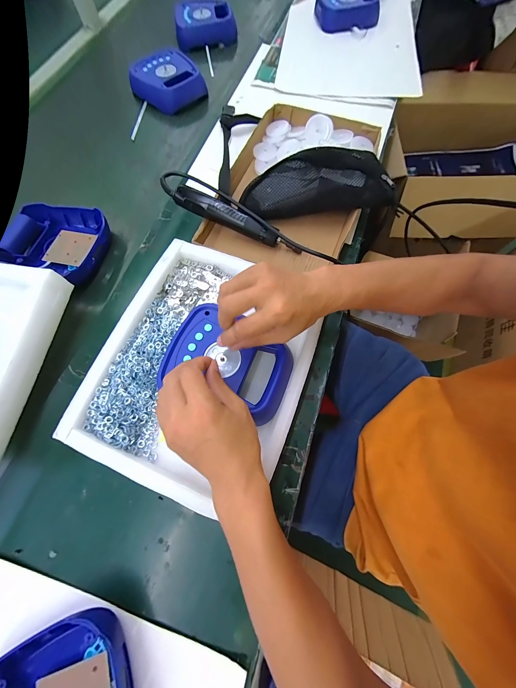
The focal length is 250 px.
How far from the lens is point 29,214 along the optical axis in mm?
468

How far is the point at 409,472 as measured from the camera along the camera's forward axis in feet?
1.19

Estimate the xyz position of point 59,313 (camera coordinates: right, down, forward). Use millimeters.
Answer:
(-312, -49, 387)

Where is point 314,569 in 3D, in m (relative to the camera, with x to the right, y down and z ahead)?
(0.165, 0.655, 0.715)

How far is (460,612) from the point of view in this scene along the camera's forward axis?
0.695 feet

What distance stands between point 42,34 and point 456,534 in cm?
180.2

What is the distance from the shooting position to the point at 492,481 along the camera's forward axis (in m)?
0.26

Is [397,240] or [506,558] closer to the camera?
[506,558]

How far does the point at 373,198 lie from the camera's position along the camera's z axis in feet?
1.43

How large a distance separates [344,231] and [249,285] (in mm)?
287

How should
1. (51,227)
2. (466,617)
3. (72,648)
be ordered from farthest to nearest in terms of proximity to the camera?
(51,227) → (72,648) → (466,617)

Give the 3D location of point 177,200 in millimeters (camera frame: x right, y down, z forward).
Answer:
(-147, -261, 447)

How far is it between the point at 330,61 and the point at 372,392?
1038 millimetres

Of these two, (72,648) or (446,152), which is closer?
(72,648)

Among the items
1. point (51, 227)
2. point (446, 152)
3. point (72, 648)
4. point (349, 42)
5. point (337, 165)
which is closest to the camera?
point (72, 648)

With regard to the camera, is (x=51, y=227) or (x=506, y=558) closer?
(x=506, y=558)

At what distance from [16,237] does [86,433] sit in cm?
40.5

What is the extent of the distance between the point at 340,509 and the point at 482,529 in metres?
0.28

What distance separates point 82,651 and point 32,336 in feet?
1.29

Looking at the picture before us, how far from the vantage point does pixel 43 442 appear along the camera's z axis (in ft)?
1.24

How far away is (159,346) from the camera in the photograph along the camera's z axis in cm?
38.0

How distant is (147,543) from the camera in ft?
1.06

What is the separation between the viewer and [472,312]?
1.209 feet
